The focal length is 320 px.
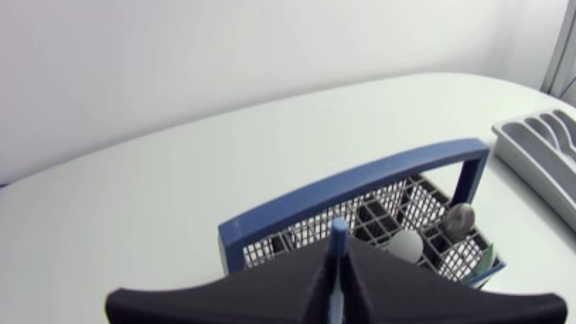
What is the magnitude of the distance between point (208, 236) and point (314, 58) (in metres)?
0.443

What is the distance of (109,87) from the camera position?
53.7 centimetres

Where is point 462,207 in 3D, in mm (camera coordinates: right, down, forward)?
(150, 40, 248)

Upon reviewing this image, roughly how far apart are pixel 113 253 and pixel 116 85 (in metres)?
0.317

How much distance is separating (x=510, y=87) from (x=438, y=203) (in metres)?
0.696

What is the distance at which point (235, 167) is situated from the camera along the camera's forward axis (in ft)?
1.716

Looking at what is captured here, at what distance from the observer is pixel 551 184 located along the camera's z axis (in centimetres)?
38.2

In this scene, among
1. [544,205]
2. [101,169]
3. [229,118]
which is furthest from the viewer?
[229,118]

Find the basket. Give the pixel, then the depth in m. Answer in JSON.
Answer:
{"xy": [442, 238], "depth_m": 0.258}

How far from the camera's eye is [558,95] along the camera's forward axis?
703 mm

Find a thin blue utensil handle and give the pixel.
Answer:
[338,232]

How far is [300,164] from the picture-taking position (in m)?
0.520

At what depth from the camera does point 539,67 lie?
1000mm

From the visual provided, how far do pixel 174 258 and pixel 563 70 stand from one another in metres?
1.069

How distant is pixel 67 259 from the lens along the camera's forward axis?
1.270 ft

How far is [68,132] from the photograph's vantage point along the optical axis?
1.799ft

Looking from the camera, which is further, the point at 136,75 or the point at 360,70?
the point at 360,70

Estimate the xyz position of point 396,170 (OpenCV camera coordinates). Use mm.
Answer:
(65, 5, 185)

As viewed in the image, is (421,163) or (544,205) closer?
(421,163)
